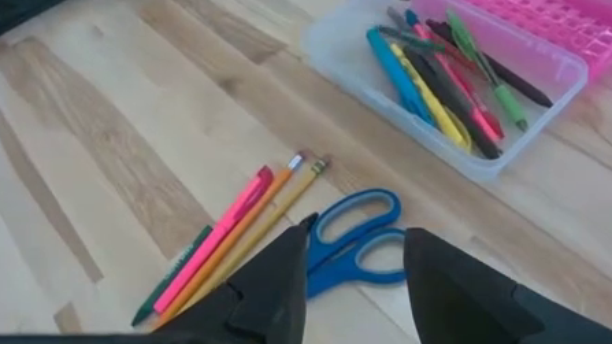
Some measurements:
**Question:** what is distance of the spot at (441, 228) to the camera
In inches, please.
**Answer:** It's 12.8 inches away.

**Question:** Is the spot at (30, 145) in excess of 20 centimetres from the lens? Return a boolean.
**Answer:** True

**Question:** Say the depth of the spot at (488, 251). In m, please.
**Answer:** The depth is 0.311 metres.

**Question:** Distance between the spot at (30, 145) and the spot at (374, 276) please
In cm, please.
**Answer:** I get 35.0 centimetres.

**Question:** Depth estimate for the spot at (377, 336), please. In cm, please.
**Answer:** The camera is 29.1 centimetres from the spot at (377, 336).

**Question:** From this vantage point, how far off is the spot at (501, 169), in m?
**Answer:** Roughly 0.345 metres.

